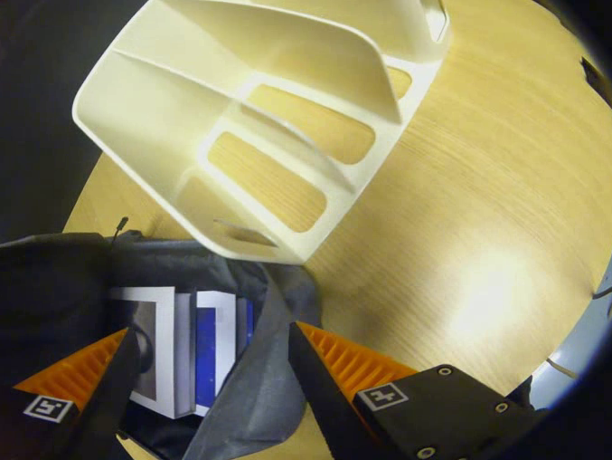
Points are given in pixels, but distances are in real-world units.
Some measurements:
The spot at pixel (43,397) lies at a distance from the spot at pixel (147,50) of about 304 mm.
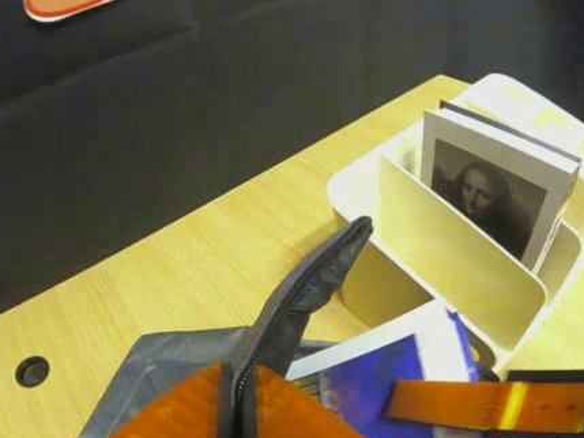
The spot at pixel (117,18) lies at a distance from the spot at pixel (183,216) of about 376 mm.
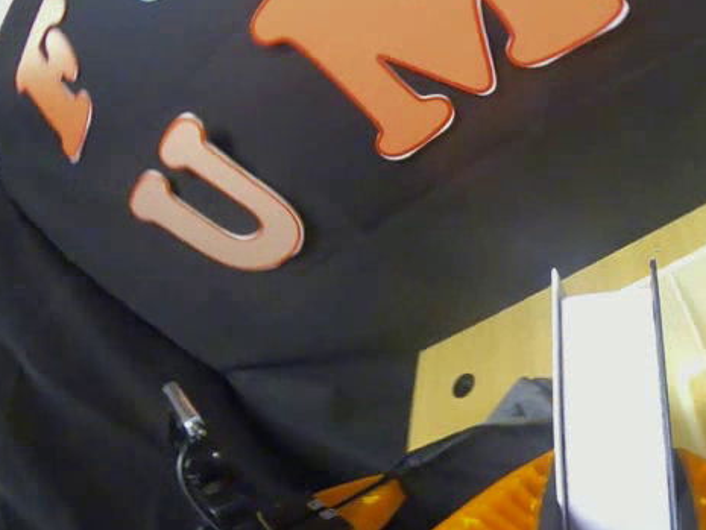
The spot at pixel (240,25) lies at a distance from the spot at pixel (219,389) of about 976 mm.
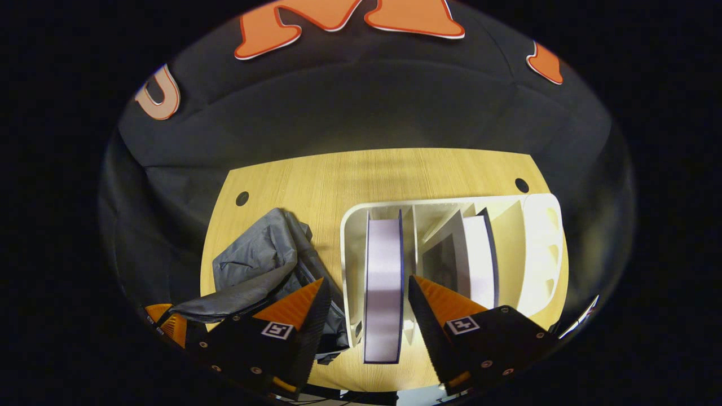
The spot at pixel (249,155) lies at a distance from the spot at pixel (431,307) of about 594 mm.
